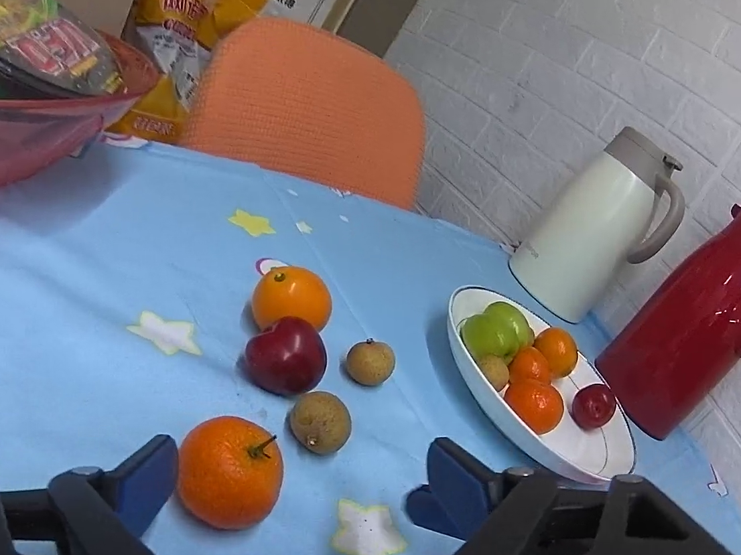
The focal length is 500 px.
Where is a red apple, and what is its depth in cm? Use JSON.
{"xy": [286, 355], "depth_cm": 23.0}
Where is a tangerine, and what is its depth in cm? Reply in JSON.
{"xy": [230, 472], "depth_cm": 16.2}
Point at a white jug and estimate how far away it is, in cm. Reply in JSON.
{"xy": [587, 225], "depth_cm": 52.9}
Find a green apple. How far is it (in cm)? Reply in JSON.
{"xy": [497, 329], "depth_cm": 34.1}
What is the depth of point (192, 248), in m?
0.314
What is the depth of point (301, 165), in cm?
60.2
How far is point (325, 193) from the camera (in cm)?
50.2
